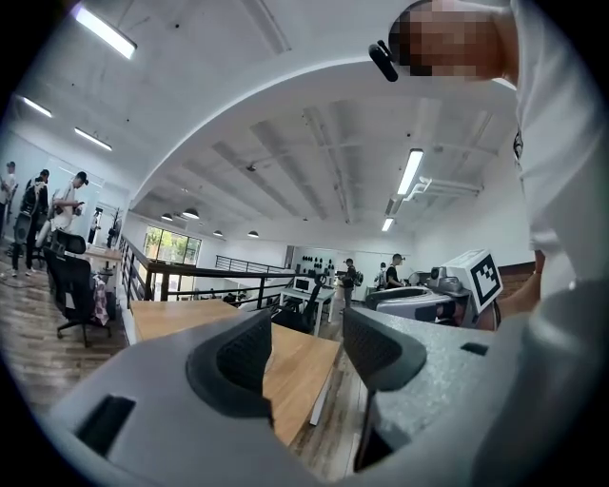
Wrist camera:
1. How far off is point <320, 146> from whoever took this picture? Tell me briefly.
2.3 m, roughly.
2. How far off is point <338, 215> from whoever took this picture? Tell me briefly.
6.0 m, roughly.
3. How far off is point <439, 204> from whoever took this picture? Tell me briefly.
3.0 m, roughly.
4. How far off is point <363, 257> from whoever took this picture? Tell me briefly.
5.7 m, roughly.
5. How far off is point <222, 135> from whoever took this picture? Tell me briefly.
1.0 m, roughly.
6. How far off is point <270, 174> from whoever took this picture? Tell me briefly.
4.0 m, roughly.
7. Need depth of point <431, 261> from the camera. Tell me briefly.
Depth: 3.6 m.
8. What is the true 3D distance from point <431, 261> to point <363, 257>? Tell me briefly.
Roughly 2.6 m in a straight line.
